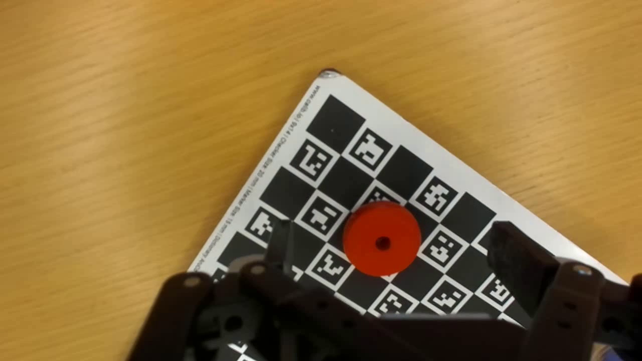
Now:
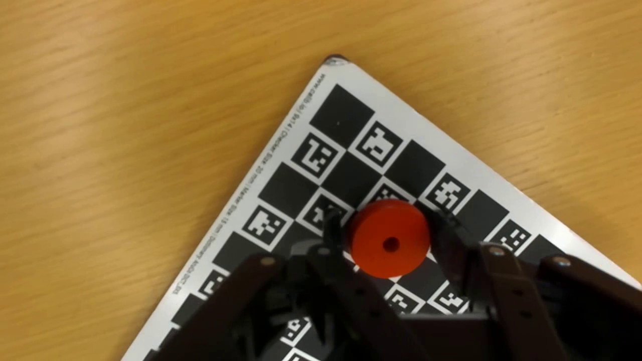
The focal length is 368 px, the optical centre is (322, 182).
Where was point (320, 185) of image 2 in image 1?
[316, 188]
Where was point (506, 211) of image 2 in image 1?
[493, 213]
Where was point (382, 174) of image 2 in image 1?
[374, 178]
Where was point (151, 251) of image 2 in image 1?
[162, 250]
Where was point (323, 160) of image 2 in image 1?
[319, 164]
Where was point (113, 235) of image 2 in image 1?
[128, 234]
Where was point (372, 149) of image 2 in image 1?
[364, 154]
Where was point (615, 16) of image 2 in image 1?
[589, 31]
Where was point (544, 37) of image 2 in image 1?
[523, 51]
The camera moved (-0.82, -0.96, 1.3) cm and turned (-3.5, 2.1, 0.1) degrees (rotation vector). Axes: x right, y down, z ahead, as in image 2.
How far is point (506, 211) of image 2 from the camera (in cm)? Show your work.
Same point in image 1: (493, 213)
Lens distortion: small
With the camera's turn undone = (493, 213) rotated by (3.5, -2.1, -0.1) degrees = (476, 190)
Disparity in x = 476 - 506 = -30 px
Pixels from centre = 476 - 322 = 154 px
Depth = (focal length × move right - pixels from centre × move ahead) / disparity = (368 × (-0.82) - 154 × 1.3) / (-30) = (-301.76 - 200.2) / (-30) = -501.96 / (-30) = 16.7 cm
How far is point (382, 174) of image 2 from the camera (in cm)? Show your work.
Same point in image 1: (374, 178)
Lens distortion: small
With the camera's turn undone = (374, 178) rotated by (3.5, -2.1, -0.1) degrees = (360, 155)
Disparity in x = 360 - 382 = -22 px
Pixels from centre = 360 - 322 = 38 px
Depth = (focal length × move right - pixels from centre × move ahead) / disparity = (368 × (-0.82) - 38 × 1.3) / (-22) = (-301.76 - 49.4) / (-22) = -351.16 / (-22) = 16.0 cm
